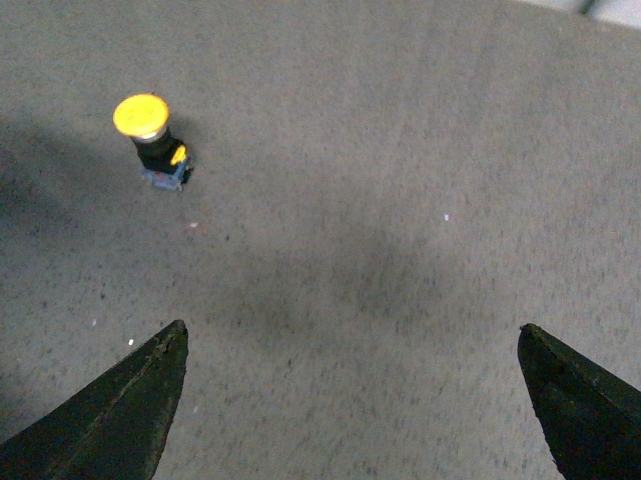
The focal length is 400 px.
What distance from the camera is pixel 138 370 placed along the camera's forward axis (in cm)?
7.7

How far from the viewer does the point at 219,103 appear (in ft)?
1.256

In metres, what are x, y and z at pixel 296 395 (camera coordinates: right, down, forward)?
(-0.015, 0.097, 0.255)

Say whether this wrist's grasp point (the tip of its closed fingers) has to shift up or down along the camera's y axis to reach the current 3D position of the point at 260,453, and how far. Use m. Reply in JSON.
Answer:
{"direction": "down", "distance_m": 0.103}

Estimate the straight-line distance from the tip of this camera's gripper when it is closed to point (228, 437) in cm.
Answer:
18.2

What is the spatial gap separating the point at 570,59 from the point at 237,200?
39.4 cm

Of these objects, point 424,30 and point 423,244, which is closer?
point 423,244

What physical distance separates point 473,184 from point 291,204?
0.157 m

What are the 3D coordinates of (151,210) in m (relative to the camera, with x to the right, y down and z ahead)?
(-0.136, -0.028, 0.320)

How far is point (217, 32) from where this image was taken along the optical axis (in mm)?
438

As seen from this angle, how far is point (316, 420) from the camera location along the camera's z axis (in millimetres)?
248

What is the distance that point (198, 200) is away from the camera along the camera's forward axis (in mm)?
327

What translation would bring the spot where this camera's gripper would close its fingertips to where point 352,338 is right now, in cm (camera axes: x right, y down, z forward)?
(1.4, 4.2, 17.3)

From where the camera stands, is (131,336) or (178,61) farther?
(178,61)

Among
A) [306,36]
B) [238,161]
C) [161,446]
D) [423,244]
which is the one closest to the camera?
[161,446]

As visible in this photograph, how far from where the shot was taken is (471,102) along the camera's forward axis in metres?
0.394

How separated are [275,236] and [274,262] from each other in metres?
0.023

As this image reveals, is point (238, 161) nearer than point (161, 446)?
No

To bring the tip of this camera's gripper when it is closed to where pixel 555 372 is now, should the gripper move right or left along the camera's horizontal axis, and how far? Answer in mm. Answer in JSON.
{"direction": "right", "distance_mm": 43}

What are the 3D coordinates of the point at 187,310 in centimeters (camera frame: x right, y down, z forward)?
(-9.4, 4.6, 28.0)

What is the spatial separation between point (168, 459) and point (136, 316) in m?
0.096

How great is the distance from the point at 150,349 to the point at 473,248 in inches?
10.87

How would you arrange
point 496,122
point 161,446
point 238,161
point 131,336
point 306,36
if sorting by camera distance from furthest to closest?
point 306,36
point 496,122
point 238,161
point 131,336
point 161,446

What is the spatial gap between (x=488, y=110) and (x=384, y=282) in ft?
0.721

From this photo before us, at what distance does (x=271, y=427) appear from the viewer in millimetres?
245

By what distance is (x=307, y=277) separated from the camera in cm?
29.6

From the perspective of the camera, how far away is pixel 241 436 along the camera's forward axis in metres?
0.242
